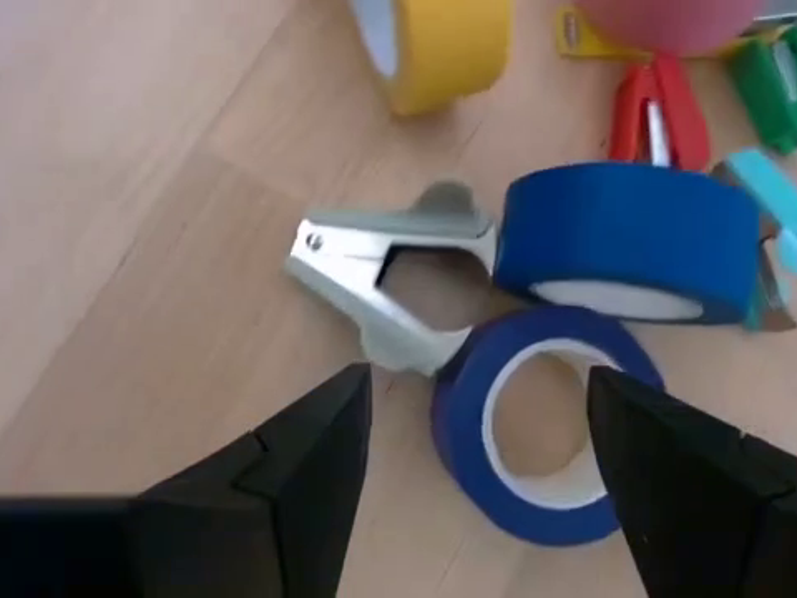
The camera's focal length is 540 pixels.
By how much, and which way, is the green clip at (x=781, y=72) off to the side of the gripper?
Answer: right by 10.2 cm
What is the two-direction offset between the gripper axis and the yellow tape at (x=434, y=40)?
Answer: left by 1.1 cm / up by 6.8 cm
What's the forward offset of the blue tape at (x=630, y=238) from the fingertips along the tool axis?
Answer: 1.5 cm
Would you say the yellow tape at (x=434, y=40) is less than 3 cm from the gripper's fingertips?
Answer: nope
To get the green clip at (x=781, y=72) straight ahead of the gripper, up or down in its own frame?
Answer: up
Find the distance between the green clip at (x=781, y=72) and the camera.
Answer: 17.4 cm
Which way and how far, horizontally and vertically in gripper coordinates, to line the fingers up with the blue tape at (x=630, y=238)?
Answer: right by 3.0 cm / up by 2.8 cm
